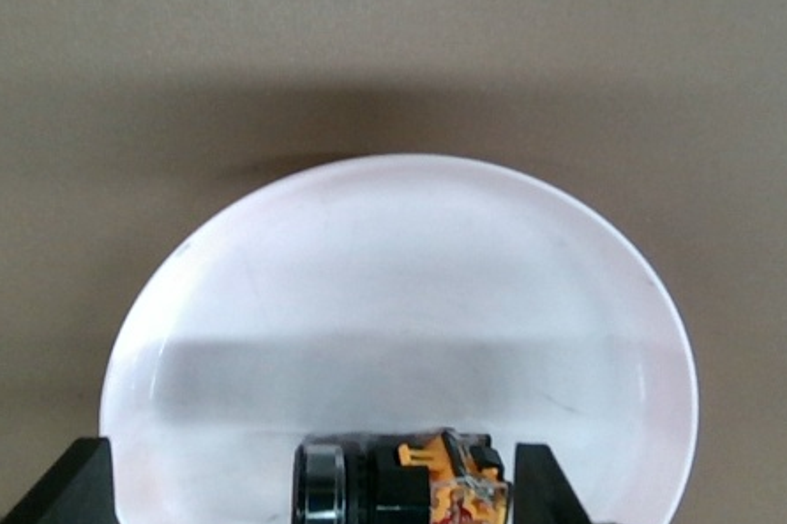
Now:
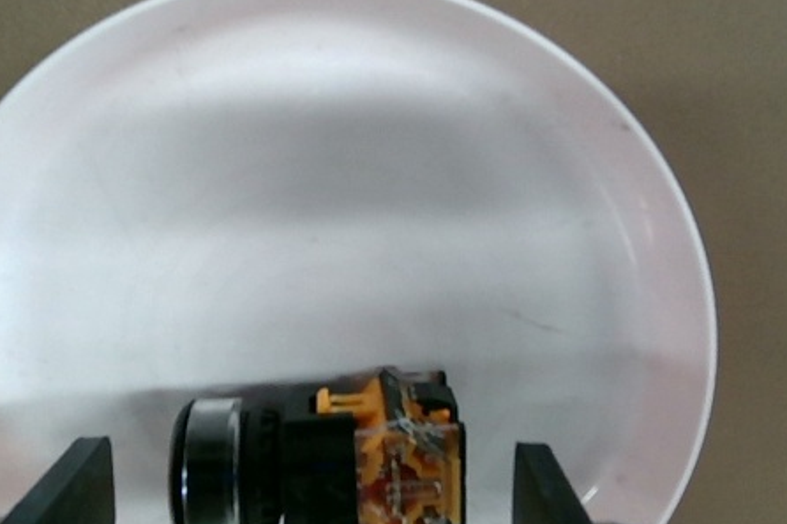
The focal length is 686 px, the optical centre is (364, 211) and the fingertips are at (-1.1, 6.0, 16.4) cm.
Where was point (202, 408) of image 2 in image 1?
[313, 452]
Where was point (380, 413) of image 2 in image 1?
[448, 469]
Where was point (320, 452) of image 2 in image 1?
[405, 495]
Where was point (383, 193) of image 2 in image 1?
[458, 303]
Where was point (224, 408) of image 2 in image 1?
[330, 453]
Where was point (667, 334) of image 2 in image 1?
[660, 419]
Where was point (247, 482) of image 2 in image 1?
[350, 512]
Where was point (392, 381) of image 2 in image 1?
[452, 441]
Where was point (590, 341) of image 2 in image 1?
[600, 419]
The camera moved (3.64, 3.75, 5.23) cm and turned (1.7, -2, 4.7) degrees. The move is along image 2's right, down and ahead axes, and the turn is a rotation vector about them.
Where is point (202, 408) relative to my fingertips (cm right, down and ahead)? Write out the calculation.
Match in image 1: (313, 452)
Lens distortion: small
Corrected for the turn = (313, 452) rotated by (-1.7, 2, -4.7) degrees = (358, 477)
Shift in x = 358 - 202 = 156 px
Pixels from centre = 358 - 364 = -6 px
Depth = (focal length · move right - pixels from centre · move ahead) / shift = (686 · 3.64 - (-6) · 5.23) / 156 = (2497.04 - (-31.38)) / 156 = 2528.42 / 156 = 16.2 cm
Right of the camera = (x - centre x) · depth / focal length = (202 - 364) · 16.2 / 686 = -3.8 cm
Down from the camera = (y - centre y) · depth / focal length = (408 - 211) · 16.2 / 686 = 4.7 cm
From the fingertips = (right, down, depth) - fingertips = (-3.8, 4.7, 16.2) - (-1.1, 6.0, 16.4) = (-2.7, -1.3, -0.2) cm
Would closing now pinch that exact spot? maybe
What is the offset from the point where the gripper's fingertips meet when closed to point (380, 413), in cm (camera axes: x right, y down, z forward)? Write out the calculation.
Match in image 1: (448, 469)
Lens distortion: small
Corrected for the turn = (448, 469) rotated by (-1.7, 2, -4.7) degrees = (496, 485)
Shift in x = 496 - 380 = 116 px
Pixels from centre = 496 - 364 = 132 px
Depth = (focal length · move right - pixels from centre · move ahead) / shift = (686 · 3.64 - 132 · 5.23) / 116 = (2497.04 - 690.36) / 116 = 1806.68 / 116 = 15.6 cm
Right of the camera = (x - centre x) · depth / focal length = (380 - 364) · 15.6 / 686 = 0.4 cm
Down from the camera = (y - centre y) · depth / focal length = (413 - 211) · 15.6 / 686 = 4.6 cm
From the fingertips = (right, down, depth) - fingertips = (0.4, 4.6, 15.6) - (-1.1, 6.0, 16.4) = (1.5, -1.4, -0.8) cm
Would closing now pinch that exact spot? maybe
